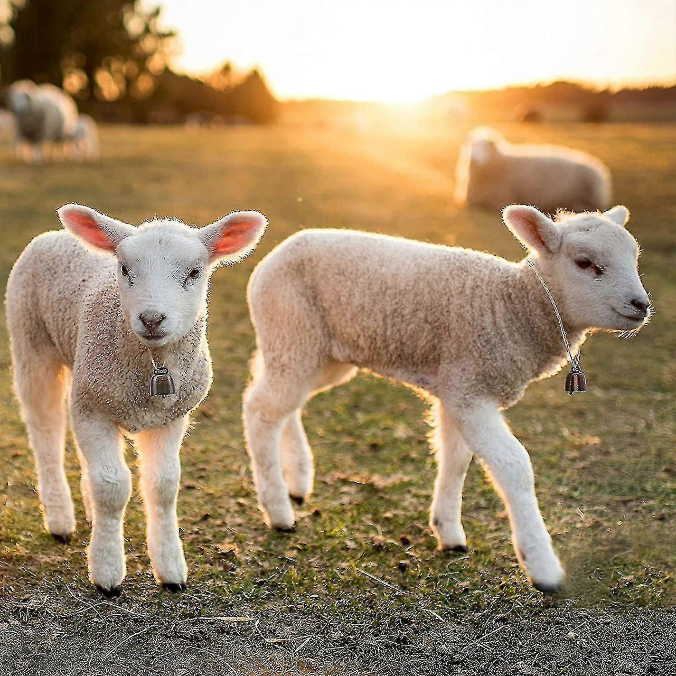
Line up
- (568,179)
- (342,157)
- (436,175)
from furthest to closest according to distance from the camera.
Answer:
(342,157) > (436,175) > (568,179)

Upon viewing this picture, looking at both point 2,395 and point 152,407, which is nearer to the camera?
point 152,407

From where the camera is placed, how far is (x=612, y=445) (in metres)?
5.26

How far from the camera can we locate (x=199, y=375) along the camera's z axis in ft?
11.0

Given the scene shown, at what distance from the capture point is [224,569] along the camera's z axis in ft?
12.2

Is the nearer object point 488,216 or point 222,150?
point 488,216

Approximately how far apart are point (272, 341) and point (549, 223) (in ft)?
4.81

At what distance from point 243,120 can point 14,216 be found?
42924 millimetres

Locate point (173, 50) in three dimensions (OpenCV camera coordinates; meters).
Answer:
(-11.35, -19.83, 52.71)

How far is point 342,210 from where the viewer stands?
13.5 metres

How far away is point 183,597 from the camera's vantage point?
3.46 meters

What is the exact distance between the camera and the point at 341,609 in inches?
135

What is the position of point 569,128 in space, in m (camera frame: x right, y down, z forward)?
(6.78, -6.14, 22.38)

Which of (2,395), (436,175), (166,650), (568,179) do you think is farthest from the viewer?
(436,175)

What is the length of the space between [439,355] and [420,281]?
0.37 meters

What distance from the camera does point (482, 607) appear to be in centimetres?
347

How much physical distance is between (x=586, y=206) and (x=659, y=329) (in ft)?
20.4

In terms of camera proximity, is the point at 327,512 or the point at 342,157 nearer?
the point at 327,512

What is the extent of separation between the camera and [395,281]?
373 cm

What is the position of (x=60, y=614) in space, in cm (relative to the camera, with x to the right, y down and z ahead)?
(-120, 120, 330)

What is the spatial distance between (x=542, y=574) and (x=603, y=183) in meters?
11.2

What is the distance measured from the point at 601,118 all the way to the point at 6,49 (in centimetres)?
3891

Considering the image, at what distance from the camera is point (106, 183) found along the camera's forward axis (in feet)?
52.9
